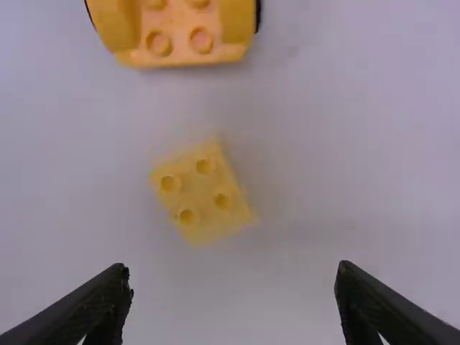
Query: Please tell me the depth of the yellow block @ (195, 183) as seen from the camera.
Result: Somewhere near 114mm.
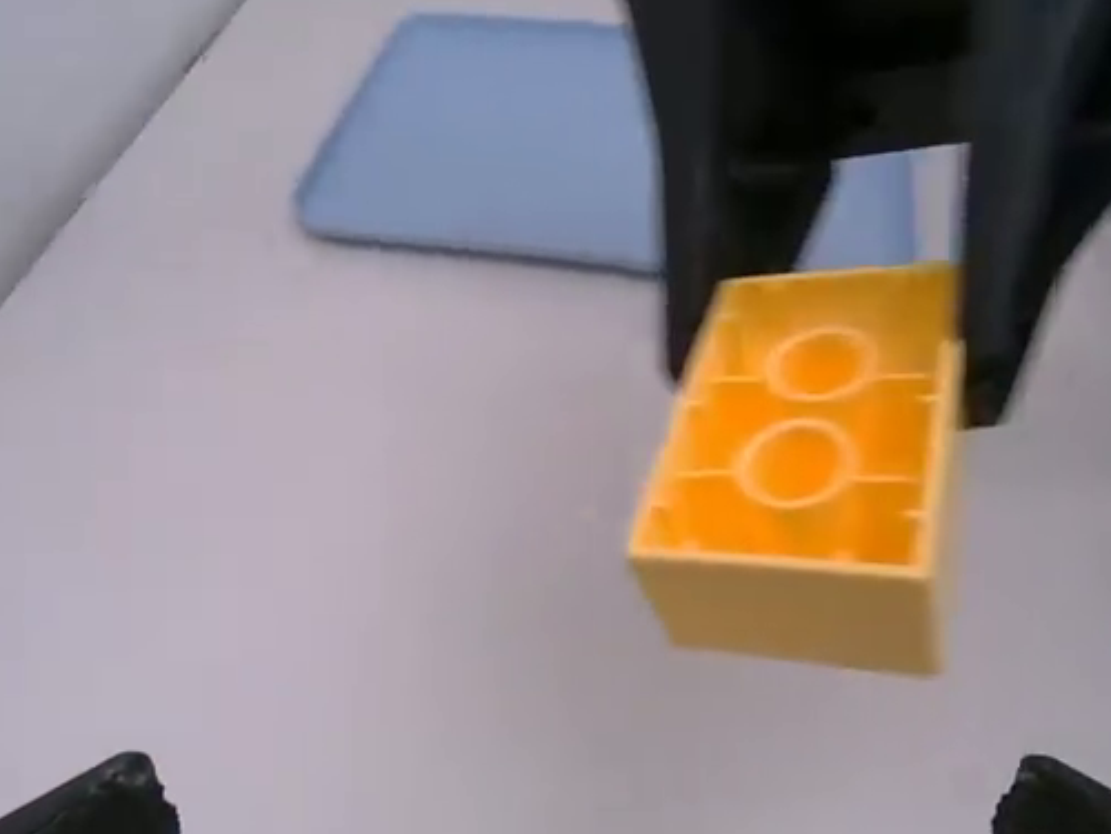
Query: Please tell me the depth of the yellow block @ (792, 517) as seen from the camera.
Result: Somewhere near 93mm.
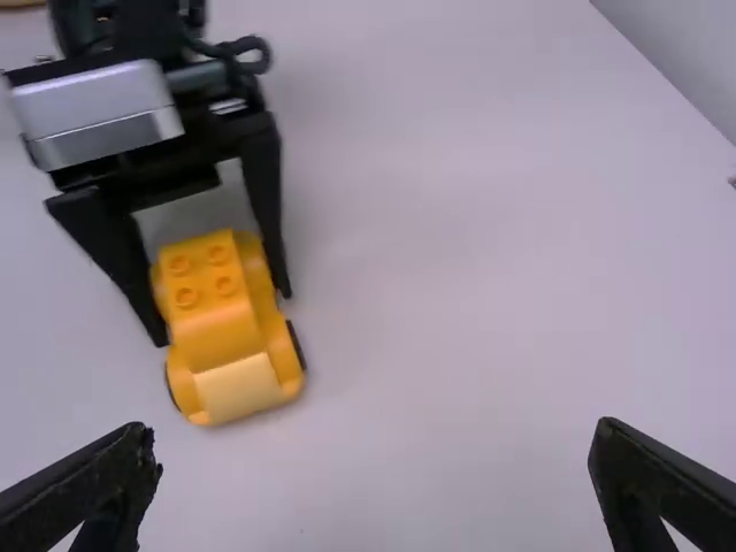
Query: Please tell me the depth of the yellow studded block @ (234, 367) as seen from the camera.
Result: Somewhere near 193mm.
